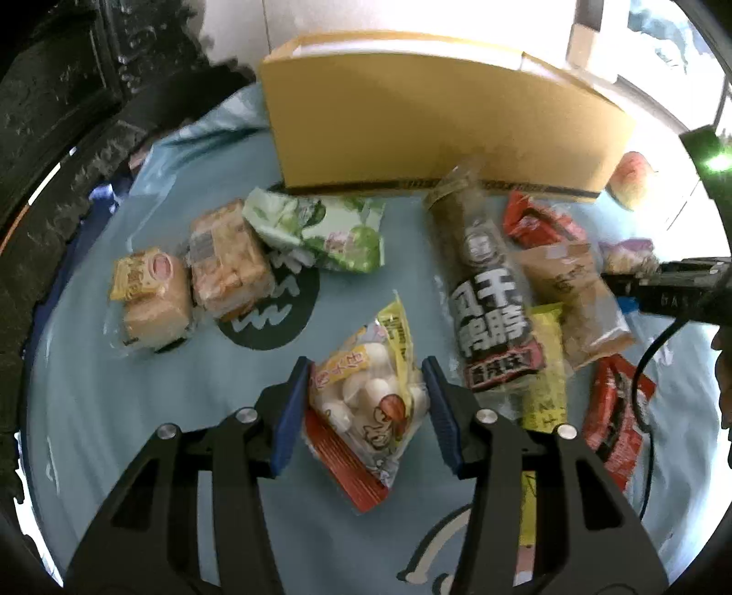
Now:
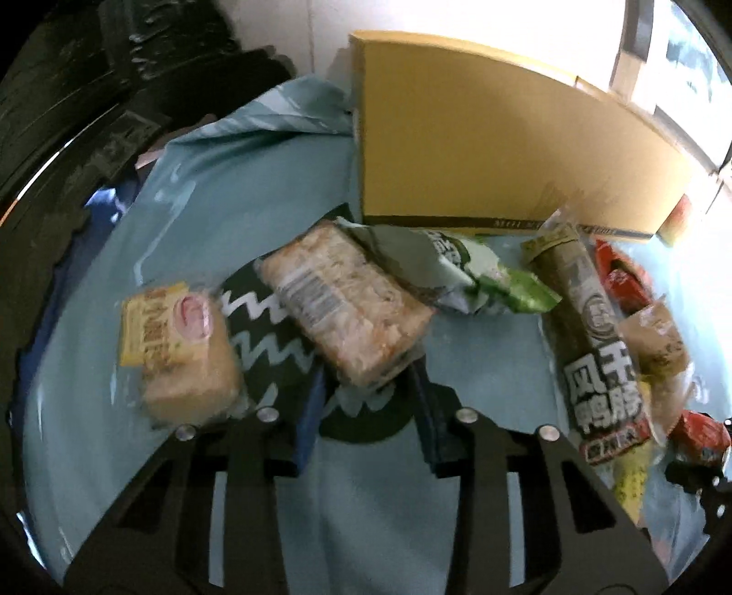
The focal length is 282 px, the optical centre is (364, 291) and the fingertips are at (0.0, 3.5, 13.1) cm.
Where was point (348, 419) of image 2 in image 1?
[256, 331]
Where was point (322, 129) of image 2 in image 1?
[269, 124]
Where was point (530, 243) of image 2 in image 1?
[428, 196]
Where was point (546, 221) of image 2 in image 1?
[446, 177]
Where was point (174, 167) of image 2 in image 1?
[159, 165]
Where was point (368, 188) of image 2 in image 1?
[285, 165]
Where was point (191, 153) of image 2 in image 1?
[172, 153]
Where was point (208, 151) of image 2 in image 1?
[185, 150]
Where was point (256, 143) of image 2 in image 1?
[222, 140]
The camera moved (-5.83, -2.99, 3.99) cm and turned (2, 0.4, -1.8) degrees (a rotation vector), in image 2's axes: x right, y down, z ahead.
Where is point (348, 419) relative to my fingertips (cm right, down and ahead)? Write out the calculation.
Same point in image 1: (256, 331)
Lens distortion: small
Without the rotation = (256, 331) rotated by (-2, -0.4, 1.8) degrees = (252, 338)
Disparity in x = 252 - 348 = -96 px
Pixels from centre = 252 - 364 = -112 px
Depth = (focal length × move right - pixels from centre × move ahead) / disparity = (282 × (-5.83) - (-112) × 3.99) / (-96) = (-1644.06 - (-446.88)) / (-96) = -1197.18 / (-96) = 12.5 cm
Right of the camera ≈ -0.8 cm
Down from the camera ≈ 6.1 cm
From the fingertips = (right, down, depth) - fingertips = (-0.8, 6.1, 12.5) - (0.0, 3.5, 13.1) = (-0.8, 2.6, -0.6) cm
If I closed now, would that point be between the fingertips? no
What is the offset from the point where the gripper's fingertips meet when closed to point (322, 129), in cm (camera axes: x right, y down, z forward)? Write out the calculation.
Same point in image 1: (269, 124)
Lens distortion: too large to triangulate
Depth by eye ≈ 24.3 cm
Right of the camera ≈ -4.2 cm
Down from the camera ≈ -16.0 cm
From the fingertips = (right, down, depth) - fingertips = (-4.2, -16.0, 24.3) - (0.0, 3.5, 13.1) = (-4.2, -19.5, 11.2) cm
If I closed now, would that point be between the fingertips? no
